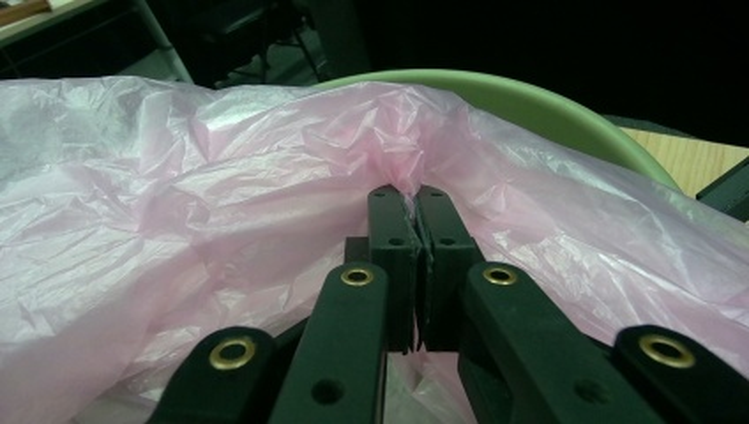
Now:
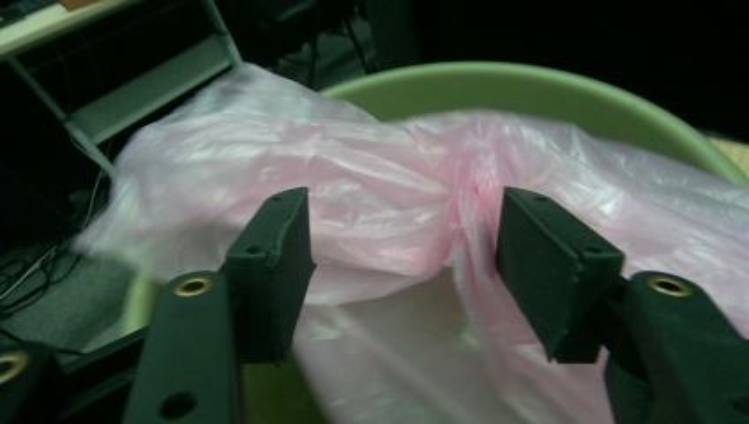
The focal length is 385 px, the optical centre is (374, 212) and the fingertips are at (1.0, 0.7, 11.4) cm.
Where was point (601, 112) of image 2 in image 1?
[534, 111]
